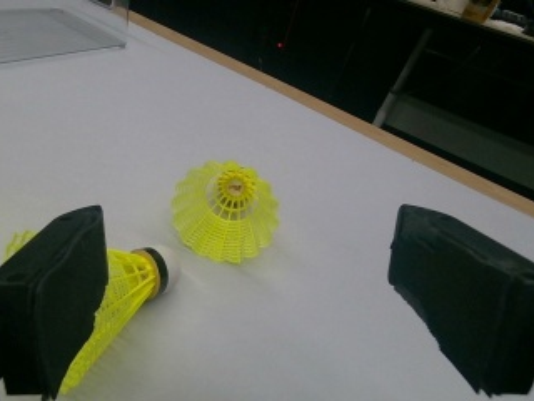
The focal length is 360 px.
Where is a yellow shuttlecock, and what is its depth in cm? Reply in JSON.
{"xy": [226, 204], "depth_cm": 26.1}
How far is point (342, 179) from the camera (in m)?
0.34
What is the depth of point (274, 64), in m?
1.99
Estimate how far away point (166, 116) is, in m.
0.36
